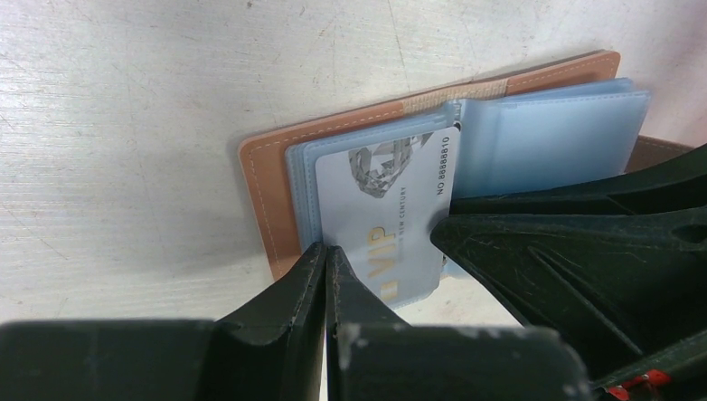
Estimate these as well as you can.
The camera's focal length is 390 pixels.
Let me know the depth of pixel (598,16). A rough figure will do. Around 158 mm
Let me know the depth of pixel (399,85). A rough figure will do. Around 137 mm
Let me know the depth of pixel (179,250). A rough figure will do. Around 136 mm
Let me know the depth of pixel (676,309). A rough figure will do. Around 127 mm
